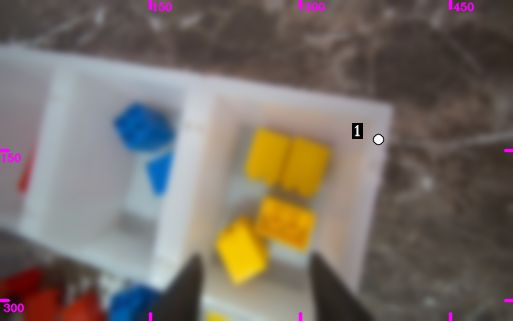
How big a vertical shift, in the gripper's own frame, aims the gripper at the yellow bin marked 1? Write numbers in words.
up: five centimetres

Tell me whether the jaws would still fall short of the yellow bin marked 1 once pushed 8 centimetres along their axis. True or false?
false

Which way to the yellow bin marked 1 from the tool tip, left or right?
right

